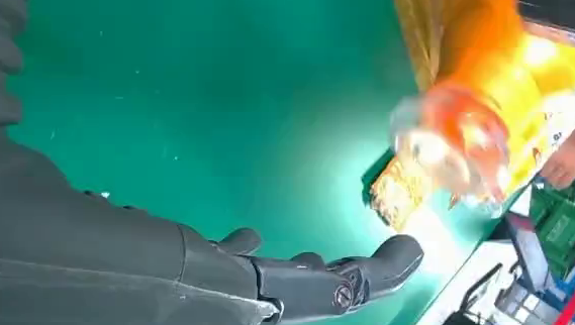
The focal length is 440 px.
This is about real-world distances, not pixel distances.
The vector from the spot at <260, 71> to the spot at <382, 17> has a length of 4.9 in.
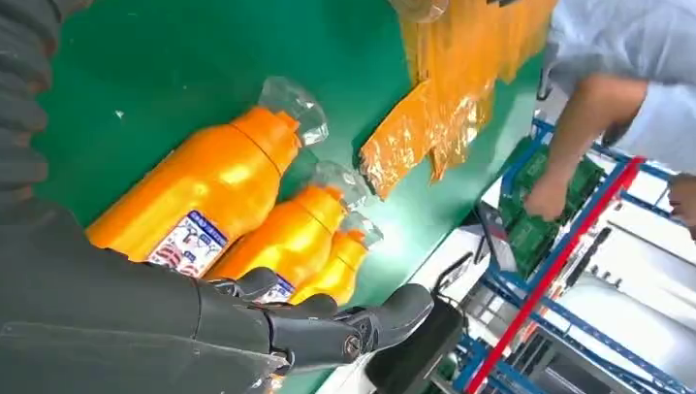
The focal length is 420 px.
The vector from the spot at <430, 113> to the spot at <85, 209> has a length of 16.4 in.
